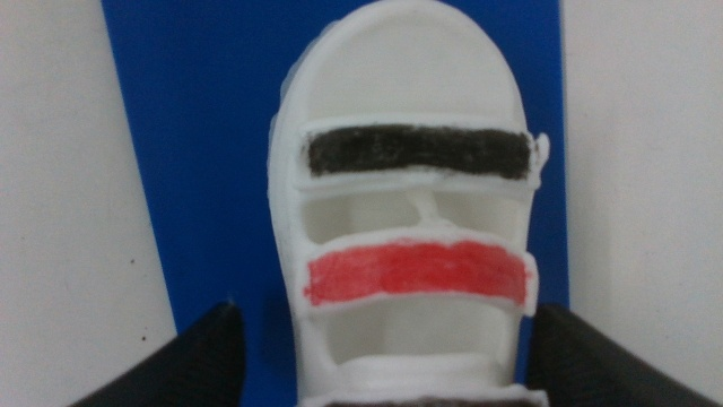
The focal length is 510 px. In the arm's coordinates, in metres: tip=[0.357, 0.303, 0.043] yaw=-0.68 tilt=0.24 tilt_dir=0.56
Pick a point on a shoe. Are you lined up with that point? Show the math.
Shoe: pixel (412, 147)
Where the gripper would land: (390, 338)
Error right in the image ≈ 0.001 m
Error up in the image ≈ 0.045 m
Image right, in the arm's axes = (cos(yaw), sin(yaw)) = (cos(-0.68), sin(-0.68)) = (0.778, -0.629)
Image up, in the arm's axes = (-sin(yaw), cos(yaw)) = (0.629, 0.778)
Move = error right × image right + error up × image up = 0.001 × (0.778, -0.629) + 0.045 × (0.629, 0.778) = (0.029, 0.034) m
Goal = tip + move = (0.357, 0.303) + (0.029, 0.034) = (0.386, 0.337) m
Distance to move = √(0.029² + 0.034²) = 0.045 m
Lined up (within 0.02 m)? 0.045 ≥ 0.02, so no
